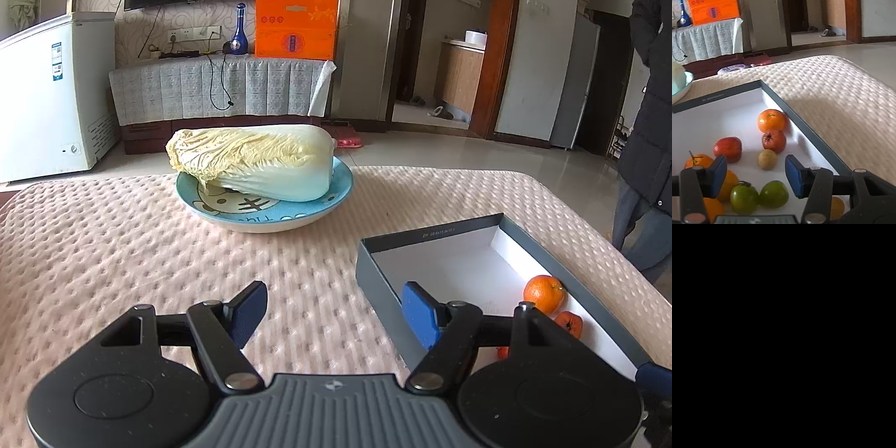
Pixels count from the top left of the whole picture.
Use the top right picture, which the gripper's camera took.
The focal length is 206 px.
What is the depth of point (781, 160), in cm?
24.6
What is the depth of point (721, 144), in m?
0.24
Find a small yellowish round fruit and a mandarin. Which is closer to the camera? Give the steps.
Small yellowish round fruit: pixel (767, 159), depth ≈ 23.2 cm
Mandarin: pixel (771, 120), depth ≈ 27.5 cm
Comparison: 23.2 < 27.5
Answer: small yellowish round fruit
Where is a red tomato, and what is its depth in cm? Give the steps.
Position in the image: (728, 148)
Edges: (712, 150), (742, 150)
Size in pixels = 742 − 712 = 30 px
Actual size ≈ 3.5 cm
Distance = focal length × actual size ÷ size in pixels = 206 × 3.5 ÷ 30 = 24.0 cm
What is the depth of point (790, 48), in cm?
223.7
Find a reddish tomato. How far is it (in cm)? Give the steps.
Position in the image: (774, 141)
Edges: (763, 135), (785, 145)
Size in pixels = √((785 − 763)² + (145 − 135)²) = 24 px
Actual size ≈ 3.0 cm
Distance = focal length × actual size ÷ size in pixels = 206 × 3.0 ÷ 24 = 25.8 cm
